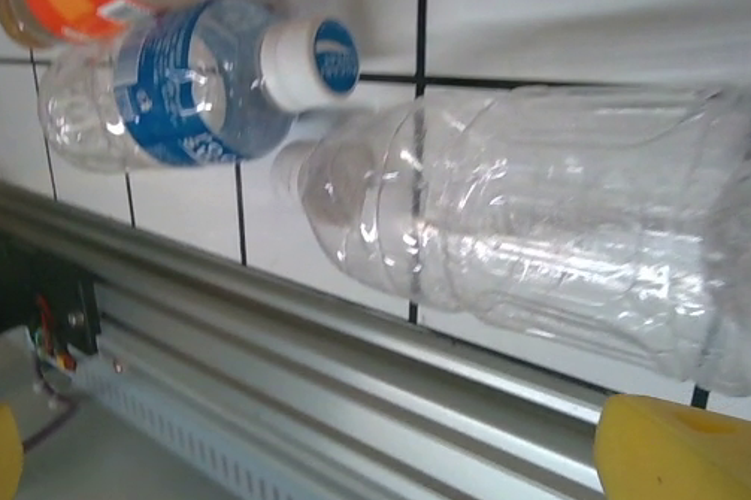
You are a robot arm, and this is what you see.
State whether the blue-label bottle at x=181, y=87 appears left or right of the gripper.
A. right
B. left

B

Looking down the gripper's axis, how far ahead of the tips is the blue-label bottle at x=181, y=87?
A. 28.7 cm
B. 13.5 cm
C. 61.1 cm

B

